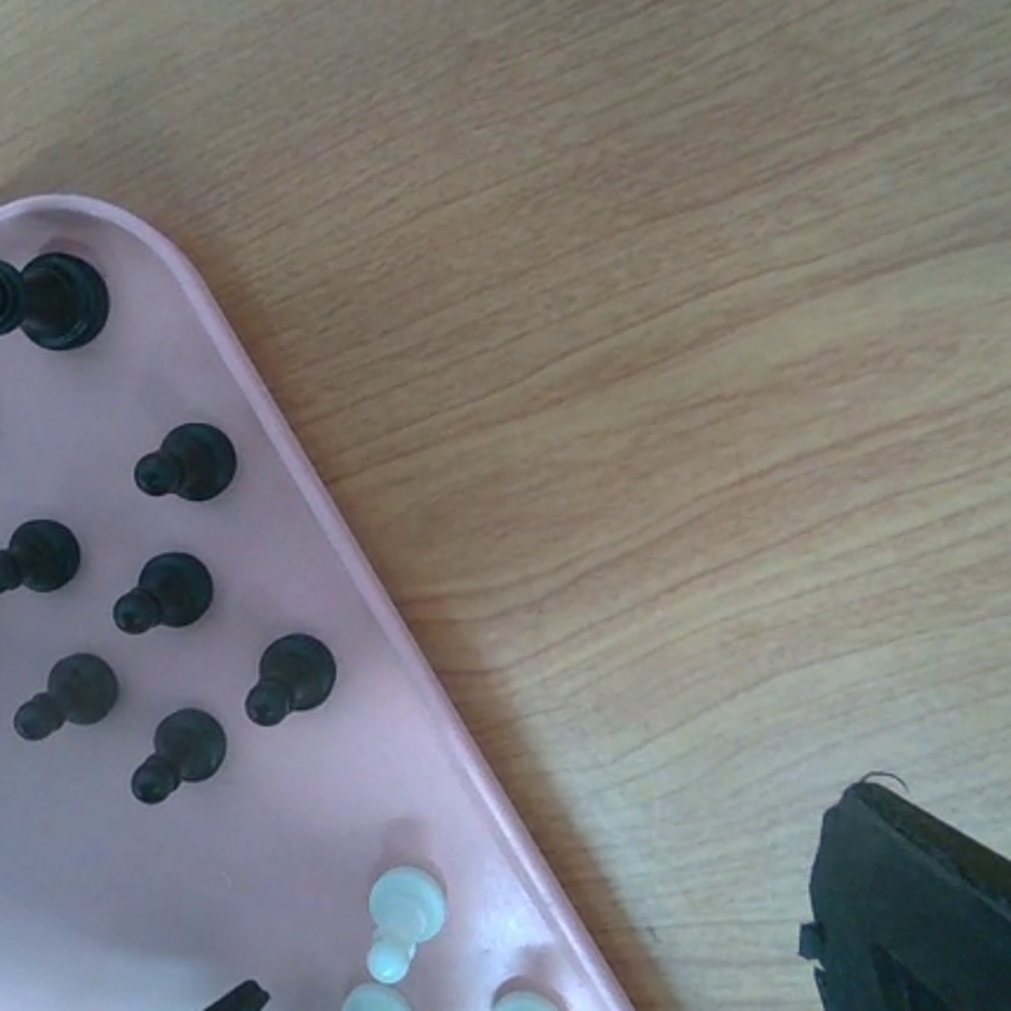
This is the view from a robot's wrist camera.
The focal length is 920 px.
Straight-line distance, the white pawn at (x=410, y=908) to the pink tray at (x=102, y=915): 7.8 centimetres.
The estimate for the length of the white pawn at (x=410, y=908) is 2.1 centimetres.
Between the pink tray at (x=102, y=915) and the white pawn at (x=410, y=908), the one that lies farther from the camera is the pink tray.
